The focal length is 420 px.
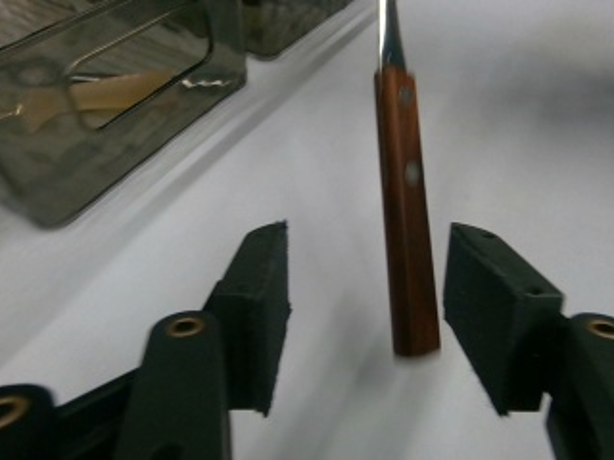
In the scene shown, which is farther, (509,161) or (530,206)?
(509,161)

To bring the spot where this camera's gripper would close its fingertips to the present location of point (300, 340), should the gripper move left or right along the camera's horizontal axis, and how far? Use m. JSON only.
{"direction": "left", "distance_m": 0.019}

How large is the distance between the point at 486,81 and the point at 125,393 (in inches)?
11.62

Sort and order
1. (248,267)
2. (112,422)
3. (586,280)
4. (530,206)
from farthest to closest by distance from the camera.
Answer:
(530,206)
(586,280)
(248,267)
(112,422)

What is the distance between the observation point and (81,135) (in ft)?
0.584

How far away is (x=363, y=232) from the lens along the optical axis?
0.645 ft

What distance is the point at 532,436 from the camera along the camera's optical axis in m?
0.142

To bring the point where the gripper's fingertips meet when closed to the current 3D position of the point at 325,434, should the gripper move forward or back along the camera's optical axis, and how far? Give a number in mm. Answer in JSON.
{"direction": "forward", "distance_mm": 29}

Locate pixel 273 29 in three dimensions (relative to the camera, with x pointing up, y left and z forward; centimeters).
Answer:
(13.0, 2.1, 27.1)

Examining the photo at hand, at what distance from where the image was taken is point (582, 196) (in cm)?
21.7

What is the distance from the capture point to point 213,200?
205 millimetres

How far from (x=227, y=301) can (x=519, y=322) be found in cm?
5.1

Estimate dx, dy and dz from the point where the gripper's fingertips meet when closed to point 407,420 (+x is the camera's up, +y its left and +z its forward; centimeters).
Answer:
(-6.0, -1.9, 3.2)

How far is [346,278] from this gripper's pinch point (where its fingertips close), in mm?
69

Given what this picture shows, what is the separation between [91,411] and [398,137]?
9.3 cm

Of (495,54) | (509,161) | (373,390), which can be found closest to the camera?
(373,390)

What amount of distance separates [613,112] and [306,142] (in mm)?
211

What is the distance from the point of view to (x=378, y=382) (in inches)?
6.03

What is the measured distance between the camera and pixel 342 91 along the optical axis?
0.877ft

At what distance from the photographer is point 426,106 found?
260 millimetres

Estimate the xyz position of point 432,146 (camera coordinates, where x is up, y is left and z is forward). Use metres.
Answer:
(0.048, -0.073, 0.237)

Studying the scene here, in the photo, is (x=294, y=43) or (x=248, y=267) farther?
(x=294, y=43)

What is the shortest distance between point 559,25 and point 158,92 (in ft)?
1.105

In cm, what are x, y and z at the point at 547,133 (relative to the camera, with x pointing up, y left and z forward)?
(6.0, -15.0, 24.9)

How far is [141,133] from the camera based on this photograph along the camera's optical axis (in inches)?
8.13

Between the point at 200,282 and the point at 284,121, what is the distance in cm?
11.4

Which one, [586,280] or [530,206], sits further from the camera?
[530,206]
